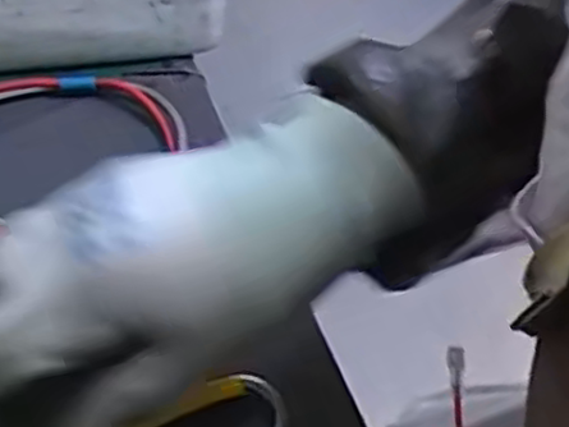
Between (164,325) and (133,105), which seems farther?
(133,105)

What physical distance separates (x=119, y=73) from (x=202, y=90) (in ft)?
0.18

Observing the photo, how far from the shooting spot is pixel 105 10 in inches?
18.39

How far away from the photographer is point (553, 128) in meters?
0.26

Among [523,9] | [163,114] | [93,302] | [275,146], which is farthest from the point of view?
[163,114]

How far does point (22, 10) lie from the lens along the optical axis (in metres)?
0.46

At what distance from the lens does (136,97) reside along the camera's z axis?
1.534 feet

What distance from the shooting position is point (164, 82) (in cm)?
47.7

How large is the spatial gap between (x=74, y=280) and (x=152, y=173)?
47 millimetres

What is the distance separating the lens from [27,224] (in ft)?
0.95

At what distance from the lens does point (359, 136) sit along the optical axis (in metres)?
0.28

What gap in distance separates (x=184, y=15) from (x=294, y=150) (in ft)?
0.73

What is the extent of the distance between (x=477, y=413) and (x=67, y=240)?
227mm

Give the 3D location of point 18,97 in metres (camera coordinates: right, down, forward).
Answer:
(-0.145, -0.063, 0.467)

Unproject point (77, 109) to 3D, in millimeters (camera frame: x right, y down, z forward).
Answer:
(-112, -57, 465)

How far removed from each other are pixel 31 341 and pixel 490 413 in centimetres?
23.0

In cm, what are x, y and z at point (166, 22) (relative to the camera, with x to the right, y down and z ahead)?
(-6.6, -10.8, 48.0)

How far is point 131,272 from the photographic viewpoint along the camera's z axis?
261mm

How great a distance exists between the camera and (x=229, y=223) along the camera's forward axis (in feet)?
0.88

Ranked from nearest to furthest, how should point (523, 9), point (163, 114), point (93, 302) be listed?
point (93, 302), point (523, 9), point (163, 114)

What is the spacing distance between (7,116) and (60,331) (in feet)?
0.77

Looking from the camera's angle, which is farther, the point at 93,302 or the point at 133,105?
the point at 133,105

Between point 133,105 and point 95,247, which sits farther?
point 133,105
